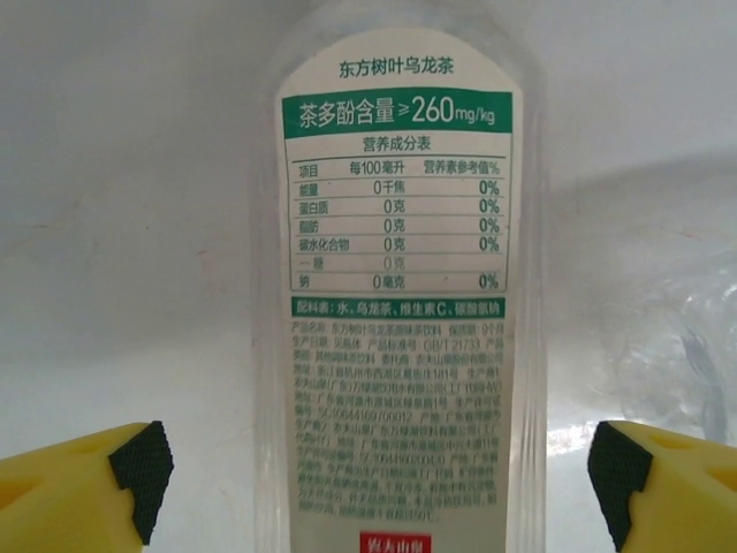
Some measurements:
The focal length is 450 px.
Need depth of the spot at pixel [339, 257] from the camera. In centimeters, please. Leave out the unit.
7.9
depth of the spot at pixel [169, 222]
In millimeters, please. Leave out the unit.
140
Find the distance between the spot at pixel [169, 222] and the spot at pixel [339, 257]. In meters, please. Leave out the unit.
0.085
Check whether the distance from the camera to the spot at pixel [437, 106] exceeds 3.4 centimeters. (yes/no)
yes
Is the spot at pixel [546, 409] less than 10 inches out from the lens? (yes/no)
yes
